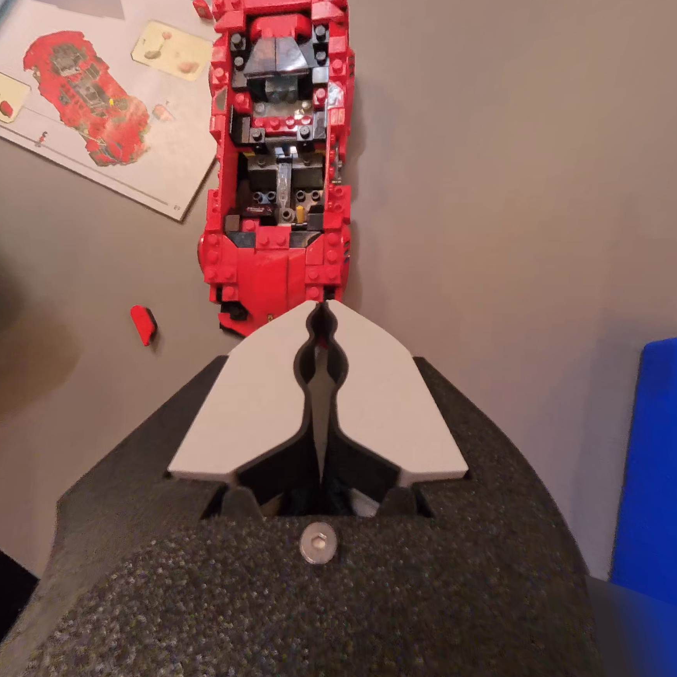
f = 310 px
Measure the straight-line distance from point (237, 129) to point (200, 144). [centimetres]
4.0 centimetres.
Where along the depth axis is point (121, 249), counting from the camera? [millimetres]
171 millimetres.
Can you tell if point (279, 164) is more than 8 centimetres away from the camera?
Yes.
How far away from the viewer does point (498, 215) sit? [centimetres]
16.0 centimetres.
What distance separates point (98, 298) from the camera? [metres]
0.170 metres.
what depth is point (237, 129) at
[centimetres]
14.8 centimetres.
